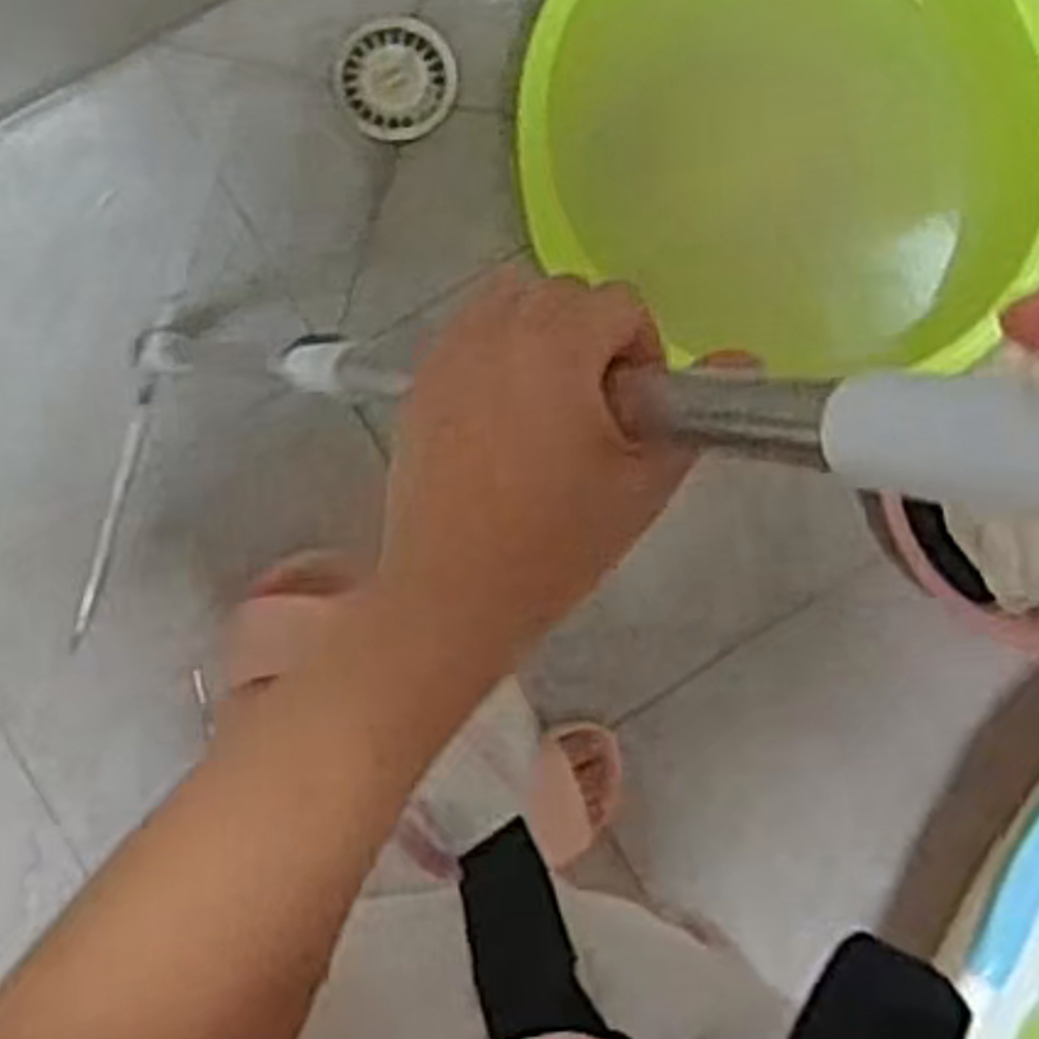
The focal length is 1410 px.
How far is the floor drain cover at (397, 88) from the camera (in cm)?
129.2
